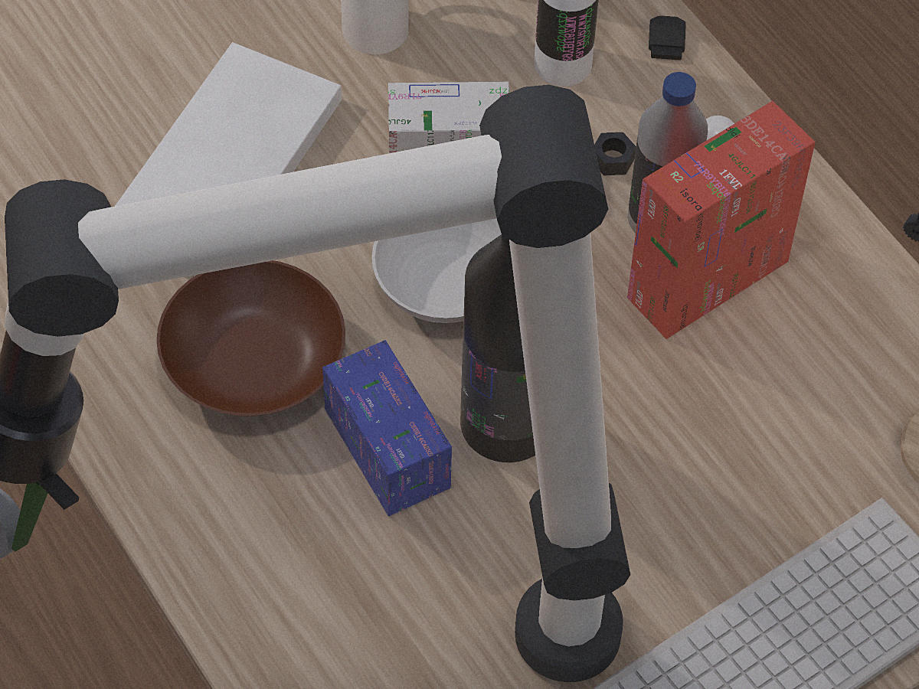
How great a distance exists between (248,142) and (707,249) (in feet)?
1.59

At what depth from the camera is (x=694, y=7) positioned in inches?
146.17

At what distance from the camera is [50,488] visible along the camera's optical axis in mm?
1720

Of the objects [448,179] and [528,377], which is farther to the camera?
[528,377]

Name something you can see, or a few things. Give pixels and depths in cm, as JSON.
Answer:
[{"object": "plug", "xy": [667, 37], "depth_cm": 248.0}, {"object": "box", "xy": [387, 427], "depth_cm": 214.2}]

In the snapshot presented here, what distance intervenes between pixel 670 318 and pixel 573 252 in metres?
0.69

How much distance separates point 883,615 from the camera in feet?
6.92

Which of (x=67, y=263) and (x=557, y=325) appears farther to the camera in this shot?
(x=557, y=325)

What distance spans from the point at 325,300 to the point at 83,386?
0.24 m

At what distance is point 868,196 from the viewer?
11.537ft

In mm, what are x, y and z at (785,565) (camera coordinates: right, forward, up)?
(291, 2140, -197)

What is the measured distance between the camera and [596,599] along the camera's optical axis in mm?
2013

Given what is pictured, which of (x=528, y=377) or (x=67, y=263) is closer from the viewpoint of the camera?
(x=67, y=263)

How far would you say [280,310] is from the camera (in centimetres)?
228.9

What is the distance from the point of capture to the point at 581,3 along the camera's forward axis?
2354 millimetres

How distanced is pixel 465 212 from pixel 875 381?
84.3 centimetres

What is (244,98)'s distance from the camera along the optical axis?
2.41m

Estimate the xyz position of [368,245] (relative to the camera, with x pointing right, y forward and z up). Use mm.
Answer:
(-89, 2343, 97)
